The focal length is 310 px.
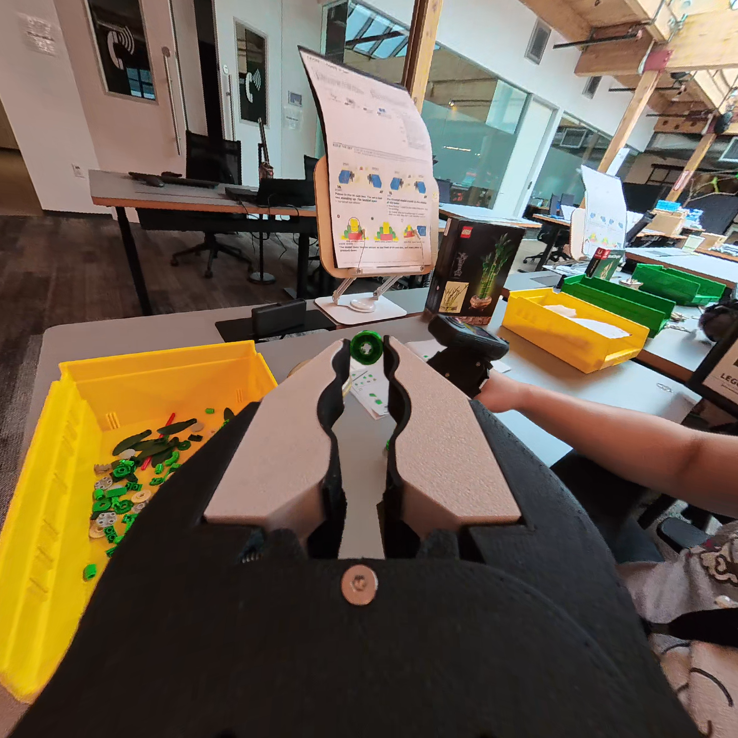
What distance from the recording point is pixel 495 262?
2.629 ft

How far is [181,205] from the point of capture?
141.3 cm

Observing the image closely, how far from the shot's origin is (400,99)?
28.56 inches

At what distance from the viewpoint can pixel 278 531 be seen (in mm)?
61

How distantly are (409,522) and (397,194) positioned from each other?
0.77 m

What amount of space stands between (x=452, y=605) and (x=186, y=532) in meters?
0.05

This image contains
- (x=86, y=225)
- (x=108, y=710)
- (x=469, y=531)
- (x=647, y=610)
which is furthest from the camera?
(x=86, y=225)

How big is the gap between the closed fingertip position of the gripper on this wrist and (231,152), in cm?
328.5

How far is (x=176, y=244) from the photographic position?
323.9cm

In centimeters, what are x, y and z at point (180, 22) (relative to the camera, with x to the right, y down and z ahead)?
(-184.9, -339.4, 303.6)

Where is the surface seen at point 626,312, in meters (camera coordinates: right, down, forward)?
(0.765, -0.167, 0.921)

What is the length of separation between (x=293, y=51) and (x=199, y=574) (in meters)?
5.36

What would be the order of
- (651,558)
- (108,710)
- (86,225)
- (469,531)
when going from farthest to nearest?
(86,225) > (651,558) > (469,531) > (108,710)

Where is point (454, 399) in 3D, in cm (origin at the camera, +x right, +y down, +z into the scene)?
(2.6, 0.9, 9.6)

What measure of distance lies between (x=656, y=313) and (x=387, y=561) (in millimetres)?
1155

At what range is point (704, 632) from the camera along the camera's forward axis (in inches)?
10.43

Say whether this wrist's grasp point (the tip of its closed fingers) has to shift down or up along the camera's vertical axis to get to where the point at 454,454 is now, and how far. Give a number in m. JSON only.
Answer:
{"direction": "down", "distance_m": 0.036}

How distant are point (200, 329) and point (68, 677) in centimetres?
68.8

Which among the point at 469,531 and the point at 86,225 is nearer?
the point at 469,531

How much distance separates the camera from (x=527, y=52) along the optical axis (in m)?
4.77

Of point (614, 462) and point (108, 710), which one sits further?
point (614, 462)

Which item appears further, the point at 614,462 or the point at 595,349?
the point at 595,349

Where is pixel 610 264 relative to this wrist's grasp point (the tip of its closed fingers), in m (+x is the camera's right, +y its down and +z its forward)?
(1.064, -0.446, 1.208)

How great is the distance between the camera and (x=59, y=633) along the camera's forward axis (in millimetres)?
223

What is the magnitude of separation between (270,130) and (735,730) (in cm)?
516.6

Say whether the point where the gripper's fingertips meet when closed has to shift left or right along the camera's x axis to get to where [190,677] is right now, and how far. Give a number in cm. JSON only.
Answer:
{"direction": "left", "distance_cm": 2.3}

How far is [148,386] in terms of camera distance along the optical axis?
406 millimetres
